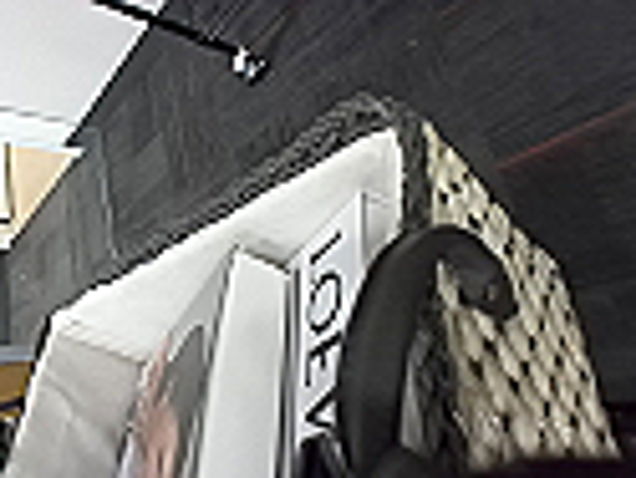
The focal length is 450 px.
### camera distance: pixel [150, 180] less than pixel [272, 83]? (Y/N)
N

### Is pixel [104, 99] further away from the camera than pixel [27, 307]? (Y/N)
N

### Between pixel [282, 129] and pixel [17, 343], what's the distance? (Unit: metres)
2.45

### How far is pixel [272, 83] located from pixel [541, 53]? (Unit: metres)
0.65

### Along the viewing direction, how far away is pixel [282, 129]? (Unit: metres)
1.16

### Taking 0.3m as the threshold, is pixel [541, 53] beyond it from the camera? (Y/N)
Y

